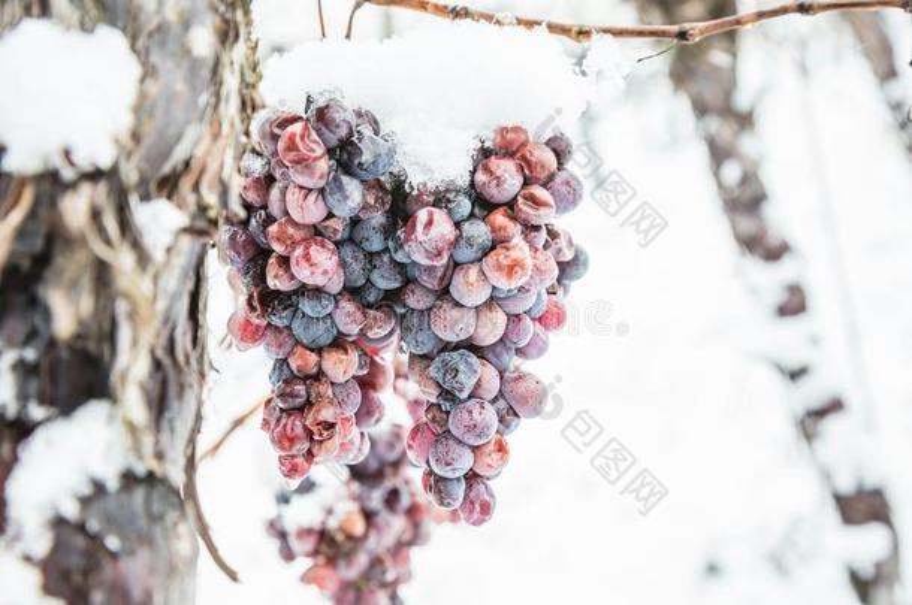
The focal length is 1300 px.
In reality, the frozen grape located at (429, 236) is 0.014 m wide.
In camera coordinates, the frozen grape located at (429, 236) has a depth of 0.373 m.
